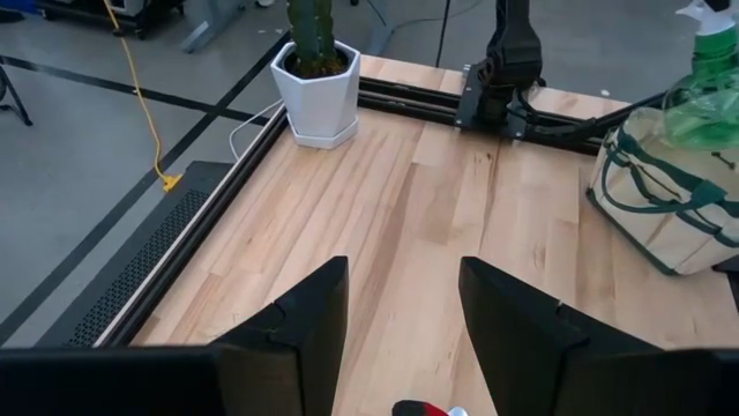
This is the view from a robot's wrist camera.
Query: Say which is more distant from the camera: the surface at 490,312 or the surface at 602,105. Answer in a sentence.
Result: In this photo, of the surface at 490,312 and the surface at 602,105, the more distant one is the surface at 602,105.
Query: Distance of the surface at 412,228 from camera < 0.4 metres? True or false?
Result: False
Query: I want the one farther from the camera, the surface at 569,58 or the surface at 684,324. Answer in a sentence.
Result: Of the two, the surface at 569,58 and the surface at 684,324, the farther is the surface at 569,58.
